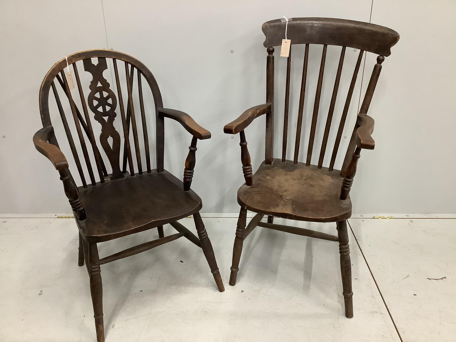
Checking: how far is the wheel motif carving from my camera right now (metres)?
By my estimate, the wheel motif carving is 1.73 metres from the camera.
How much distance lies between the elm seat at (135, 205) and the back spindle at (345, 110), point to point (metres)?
Measured in 3D, the distance from the elm seat at (135, 205) to the back spindle at (345, 110) is 0.91 metres.
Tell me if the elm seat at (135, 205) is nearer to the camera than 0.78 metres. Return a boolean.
false
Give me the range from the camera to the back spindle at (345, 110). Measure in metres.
The depth of the back spindle at (345, 110) is 1.74 metres.
